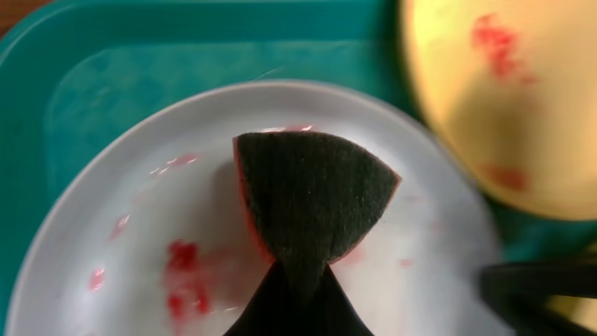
- In the wrist camera image, what side-to-side and up-down translation aligns the tool tip with the sponge at (312, 195)?
- right 4mm, up 28mm
- Depth reading at the sponge at (312, 195)?
- about 84mm
